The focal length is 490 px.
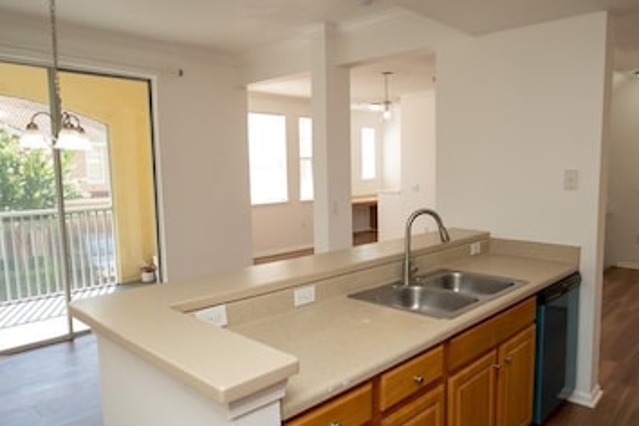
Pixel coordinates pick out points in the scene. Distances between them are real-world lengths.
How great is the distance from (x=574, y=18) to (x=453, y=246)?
4.88 ft

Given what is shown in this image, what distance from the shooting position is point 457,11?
2671mm

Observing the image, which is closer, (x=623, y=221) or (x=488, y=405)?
(x=488, y=405)

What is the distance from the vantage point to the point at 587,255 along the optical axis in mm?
2829

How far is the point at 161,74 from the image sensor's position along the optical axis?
4.73 meters

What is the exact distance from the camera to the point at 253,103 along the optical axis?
7.47 metres

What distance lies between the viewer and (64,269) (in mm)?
4374

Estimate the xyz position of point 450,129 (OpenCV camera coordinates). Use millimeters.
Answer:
(925, -582, 3357)

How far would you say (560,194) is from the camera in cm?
290

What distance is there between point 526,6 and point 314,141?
190cm

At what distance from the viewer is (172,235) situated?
4.93 m

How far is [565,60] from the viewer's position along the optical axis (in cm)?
279

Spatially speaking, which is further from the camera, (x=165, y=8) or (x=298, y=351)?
(x=165, y=8)

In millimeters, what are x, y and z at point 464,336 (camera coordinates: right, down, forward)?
(597, 503, 1936)

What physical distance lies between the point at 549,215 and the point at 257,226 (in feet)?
17.4

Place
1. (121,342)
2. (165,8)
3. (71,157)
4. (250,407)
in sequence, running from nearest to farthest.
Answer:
(250,407), (121,342), (165,8), (71,157)

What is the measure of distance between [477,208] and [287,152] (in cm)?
503

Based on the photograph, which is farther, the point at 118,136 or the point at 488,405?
the point at 118,136

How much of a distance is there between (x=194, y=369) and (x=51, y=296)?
158 inches

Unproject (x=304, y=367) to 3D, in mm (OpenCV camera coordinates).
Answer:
(-40, 475, 1503)

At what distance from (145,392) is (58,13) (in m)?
3.44

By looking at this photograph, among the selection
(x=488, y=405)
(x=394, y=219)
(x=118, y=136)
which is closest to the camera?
(x=488, y=405)

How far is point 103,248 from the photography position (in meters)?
5.33
